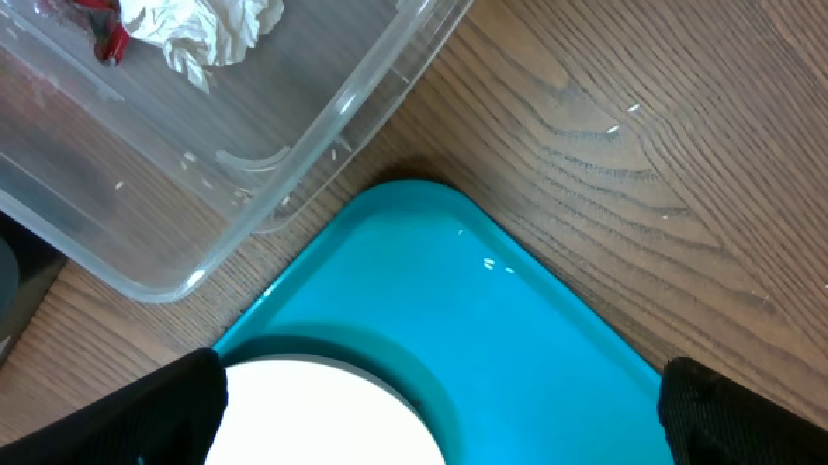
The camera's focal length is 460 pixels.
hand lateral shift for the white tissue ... left: 4.0 inches
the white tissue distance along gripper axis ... 5.3 inches
